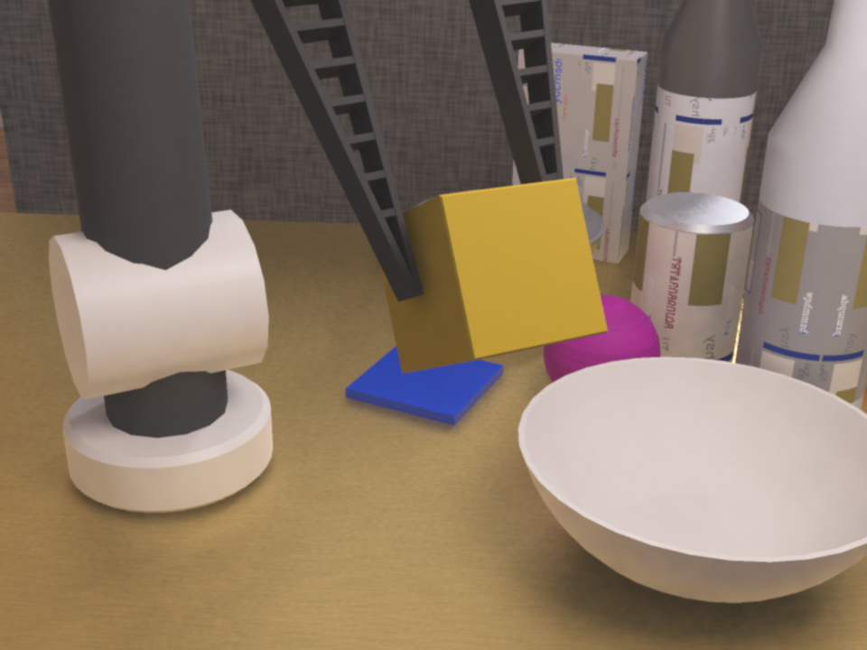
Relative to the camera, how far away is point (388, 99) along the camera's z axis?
1.262m

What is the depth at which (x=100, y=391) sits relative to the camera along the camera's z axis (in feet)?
1.887

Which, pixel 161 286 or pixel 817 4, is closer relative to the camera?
pixel 161 286

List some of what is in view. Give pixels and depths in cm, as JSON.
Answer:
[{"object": "tile", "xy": [425, 387], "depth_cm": 71.9}, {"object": "cube", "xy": [497, 275], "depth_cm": 24.8}]

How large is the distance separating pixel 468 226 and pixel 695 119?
2.137 feet

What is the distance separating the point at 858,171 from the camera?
22.62 inches

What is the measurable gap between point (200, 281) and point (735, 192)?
19.13 inches

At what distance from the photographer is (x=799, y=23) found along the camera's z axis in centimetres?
120.5

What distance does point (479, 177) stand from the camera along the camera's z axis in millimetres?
1296

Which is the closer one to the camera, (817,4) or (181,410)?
(181,410)

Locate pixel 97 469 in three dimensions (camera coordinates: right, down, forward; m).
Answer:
(-0.180, 0.077, 0.592)

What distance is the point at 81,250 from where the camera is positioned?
22.09 inches

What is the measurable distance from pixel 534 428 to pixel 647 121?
0.756 metres

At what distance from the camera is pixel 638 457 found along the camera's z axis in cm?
63.0

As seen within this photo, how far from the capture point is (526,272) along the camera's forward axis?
0.825 feet

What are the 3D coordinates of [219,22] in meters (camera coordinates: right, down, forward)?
(-0.239, -0.337, 1.234)

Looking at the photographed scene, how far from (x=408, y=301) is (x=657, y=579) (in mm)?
285

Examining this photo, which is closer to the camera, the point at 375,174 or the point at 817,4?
the point at 375,174
